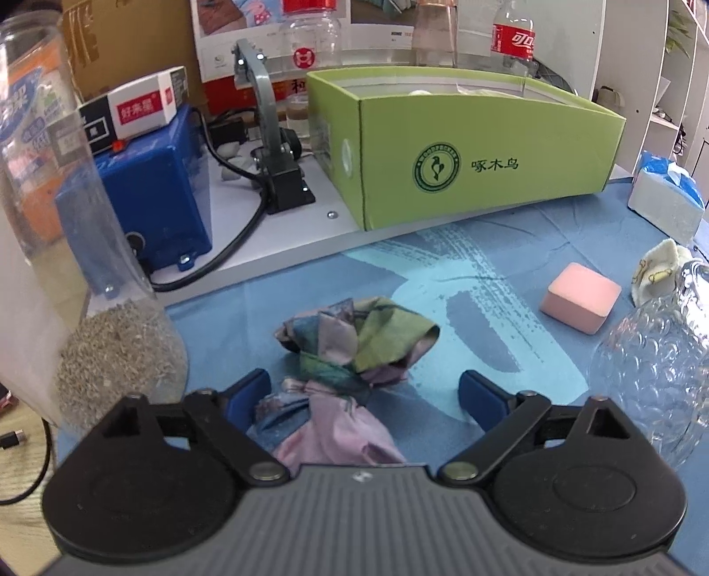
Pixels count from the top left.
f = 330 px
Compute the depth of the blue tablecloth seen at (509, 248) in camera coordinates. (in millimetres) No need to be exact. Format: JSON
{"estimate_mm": 227}
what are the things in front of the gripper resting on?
a blue cloth with a pale pattern
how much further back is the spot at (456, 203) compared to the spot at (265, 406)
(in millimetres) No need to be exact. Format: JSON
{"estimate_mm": 98}
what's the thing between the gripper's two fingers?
a crumpled multicolored cloth
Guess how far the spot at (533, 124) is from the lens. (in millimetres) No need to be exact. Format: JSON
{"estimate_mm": 193}
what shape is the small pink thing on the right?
it's a rectangular block with rounded edges.
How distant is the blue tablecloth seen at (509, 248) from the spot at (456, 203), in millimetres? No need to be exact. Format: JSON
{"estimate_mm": 52}
